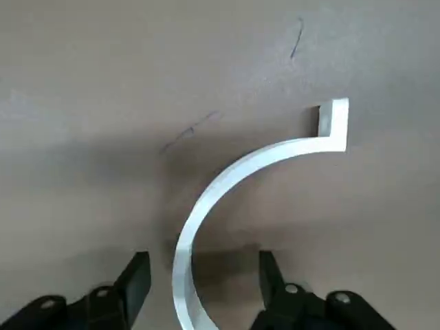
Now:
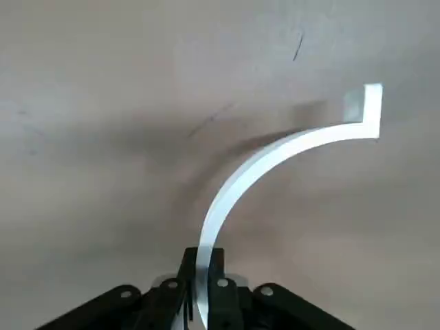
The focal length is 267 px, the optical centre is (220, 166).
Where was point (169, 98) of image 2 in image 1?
[139, 106]
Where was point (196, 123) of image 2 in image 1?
[172, 136]
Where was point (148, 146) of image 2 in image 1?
[114, 164]
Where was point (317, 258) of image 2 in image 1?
hidden
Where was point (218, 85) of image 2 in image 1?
[199, 90]
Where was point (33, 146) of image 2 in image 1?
out of view
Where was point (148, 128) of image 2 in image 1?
[114, 142]
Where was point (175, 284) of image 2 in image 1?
on the gripper
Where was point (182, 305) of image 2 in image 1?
on the gripper
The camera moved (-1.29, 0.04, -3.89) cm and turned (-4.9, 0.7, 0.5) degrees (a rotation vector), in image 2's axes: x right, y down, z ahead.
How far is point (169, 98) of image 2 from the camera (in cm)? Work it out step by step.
Match in image 1: (139, 106)
Lens distortion: small
With the camera's turn undone = (139, 106) rotated by (4.9, -0.7, -0.5) degrees = (133, 82)
Shift in x = 133 - 169 = -36 px
Pixels from centre = 133 - 220 = -87 px
Depth = (focal length * move right - pixels from centre * move ahead) / shift = (267 * (-1.29) - (-87) * (-3.89)) / (-36) = (-344.43 - 338.43) / (-36) = -682.86 / (-36) = 19.0 cm
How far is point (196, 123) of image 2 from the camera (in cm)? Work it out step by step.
Match in image 1: (172, 136)
Lens distortion: small
With the camera's turn undone = (172, 136) rotated by (4.9, -0.7, -0.5) degrees = (168, 113)
Shift in x = 168 - 196 = -28 px
Pixels from centre = 168 - 220 = -52 px
Depth = (focal length * move right - pixels from centre * move ahead) / shift = (267 * (-1.29) - (-52) * (-3.89)) / (-28) = (-344.43 - 202.28) / (-28) = -546.71 / (-28) = 19.5 cm
